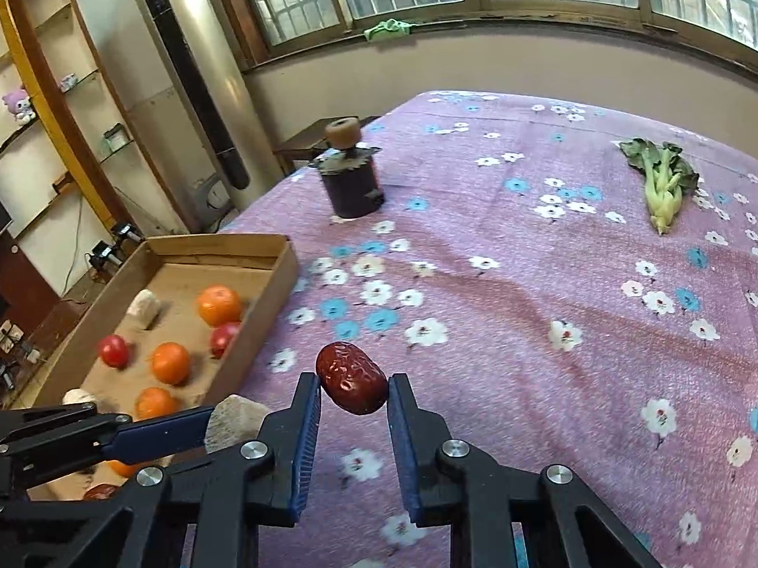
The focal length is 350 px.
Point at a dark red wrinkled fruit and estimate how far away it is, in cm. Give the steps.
Location: (349, 375)
Opposite edges: (330, 398), (370, 359)
Size in the image = √((370 - 330)² + (398 - 359)²) = 56 px
Physical size ≈ 1.9 cm
Depth = focal length · physical size / size in the image = 350 · 1.9 / 56 = 11.9 cm
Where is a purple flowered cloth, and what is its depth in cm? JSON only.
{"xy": [513, 278], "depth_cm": 22.4}
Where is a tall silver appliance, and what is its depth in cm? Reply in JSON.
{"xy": [185, 40], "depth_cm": 126.4}
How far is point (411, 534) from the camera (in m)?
0.140
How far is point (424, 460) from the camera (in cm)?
7.7
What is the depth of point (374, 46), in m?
1.183
